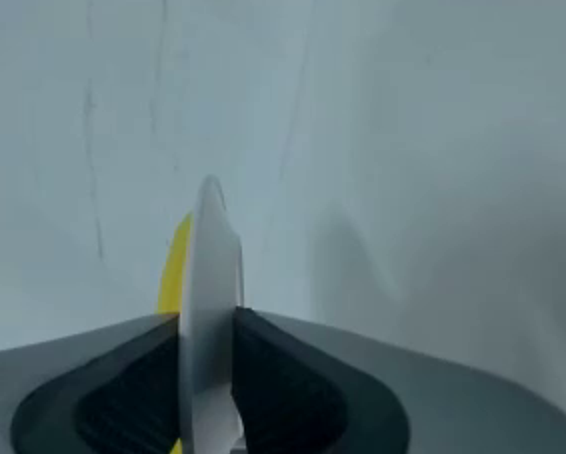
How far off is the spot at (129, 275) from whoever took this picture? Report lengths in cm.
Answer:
About 58.9 centimetres from the camera.
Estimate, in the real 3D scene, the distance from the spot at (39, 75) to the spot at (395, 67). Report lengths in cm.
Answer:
Just about 49.4 centimetres.
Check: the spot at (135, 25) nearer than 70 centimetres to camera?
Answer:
yes
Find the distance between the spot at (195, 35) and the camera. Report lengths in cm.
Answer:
Looks like 35.3 centimetres.
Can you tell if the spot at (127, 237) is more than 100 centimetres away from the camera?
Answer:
no
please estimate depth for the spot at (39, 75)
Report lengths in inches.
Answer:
The spot at (39, 75) sits about 13.0 inches away.
